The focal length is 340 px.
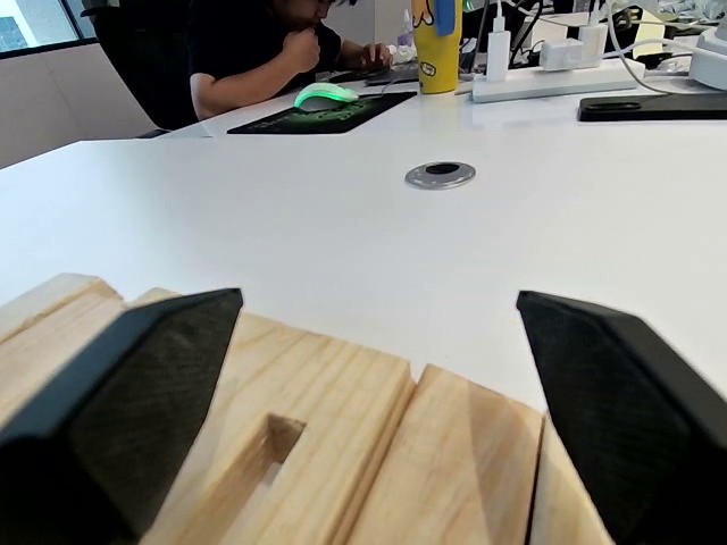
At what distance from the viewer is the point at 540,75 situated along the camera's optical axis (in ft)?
1.583

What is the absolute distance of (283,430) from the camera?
0.101 metres

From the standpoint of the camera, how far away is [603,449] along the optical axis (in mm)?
62

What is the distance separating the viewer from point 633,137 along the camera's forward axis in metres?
0.309

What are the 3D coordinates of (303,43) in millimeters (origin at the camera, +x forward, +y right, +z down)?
(851, -164, -601)

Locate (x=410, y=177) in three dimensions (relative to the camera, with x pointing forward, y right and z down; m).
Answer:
(0.296, 0.034, -0.094)

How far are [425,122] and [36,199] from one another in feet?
1.596

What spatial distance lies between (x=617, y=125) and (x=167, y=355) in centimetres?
43.5

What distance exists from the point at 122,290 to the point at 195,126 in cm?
58.4

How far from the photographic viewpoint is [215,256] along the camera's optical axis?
0.768 feet

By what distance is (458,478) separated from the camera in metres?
0.082

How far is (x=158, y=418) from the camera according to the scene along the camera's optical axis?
0.206 feet

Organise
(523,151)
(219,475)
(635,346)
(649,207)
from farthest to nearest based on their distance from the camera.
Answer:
(523,151) > (649,207) > (219,475) > (635,346)

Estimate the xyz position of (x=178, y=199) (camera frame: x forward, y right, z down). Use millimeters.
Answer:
(339, -188, -87)

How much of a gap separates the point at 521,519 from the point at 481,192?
0.226 meters

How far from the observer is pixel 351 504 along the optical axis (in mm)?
80

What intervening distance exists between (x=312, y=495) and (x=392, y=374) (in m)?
0.040

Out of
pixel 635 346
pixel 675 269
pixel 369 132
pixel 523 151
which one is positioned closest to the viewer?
pixel 635 346

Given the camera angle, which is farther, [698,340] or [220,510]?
[698,340]

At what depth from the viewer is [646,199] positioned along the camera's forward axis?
0.215m

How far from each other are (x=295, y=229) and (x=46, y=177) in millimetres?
470

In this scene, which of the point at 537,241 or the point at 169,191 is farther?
the point at 169,191

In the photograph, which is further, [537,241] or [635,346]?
[537,241]
